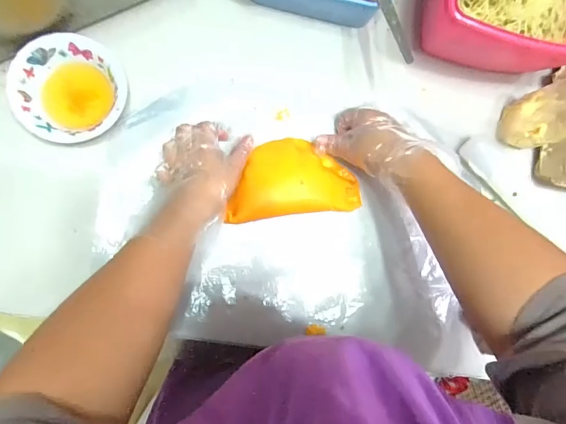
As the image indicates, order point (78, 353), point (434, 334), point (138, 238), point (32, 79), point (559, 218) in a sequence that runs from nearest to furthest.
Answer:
point (78, 353), point (138, 238), point (32, 79), point (434, 334), point (559, 218)

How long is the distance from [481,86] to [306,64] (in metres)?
0.254

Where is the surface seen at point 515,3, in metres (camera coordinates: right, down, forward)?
(0.261, -0.234, 0.407)

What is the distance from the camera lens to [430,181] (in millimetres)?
349

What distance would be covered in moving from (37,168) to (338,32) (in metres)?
0.416

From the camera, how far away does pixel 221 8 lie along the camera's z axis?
0.473 m

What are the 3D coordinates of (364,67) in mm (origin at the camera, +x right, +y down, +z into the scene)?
(110, -195, 490)

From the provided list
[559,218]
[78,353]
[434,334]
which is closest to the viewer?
[78,353]

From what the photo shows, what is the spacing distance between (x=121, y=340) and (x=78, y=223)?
212 mm

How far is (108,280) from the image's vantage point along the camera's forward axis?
0.972 feet

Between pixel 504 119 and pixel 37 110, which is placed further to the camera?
pixel 504 119

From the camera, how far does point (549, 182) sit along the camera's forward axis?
489 millimetres

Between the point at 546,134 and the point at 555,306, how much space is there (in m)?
0.296

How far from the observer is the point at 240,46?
47.8cm

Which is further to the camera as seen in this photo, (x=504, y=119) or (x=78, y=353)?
(x=504, y=119)

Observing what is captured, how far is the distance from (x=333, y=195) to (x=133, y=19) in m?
0.328

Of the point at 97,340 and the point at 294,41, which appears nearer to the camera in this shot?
the point at 97,340

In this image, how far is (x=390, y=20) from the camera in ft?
1.345

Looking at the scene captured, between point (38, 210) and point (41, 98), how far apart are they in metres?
0.131

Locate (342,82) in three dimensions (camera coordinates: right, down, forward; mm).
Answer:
(79, -173, 485)

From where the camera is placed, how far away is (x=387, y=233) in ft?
1.597

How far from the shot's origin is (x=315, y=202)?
0.461 m

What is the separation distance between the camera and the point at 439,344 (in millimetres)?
471
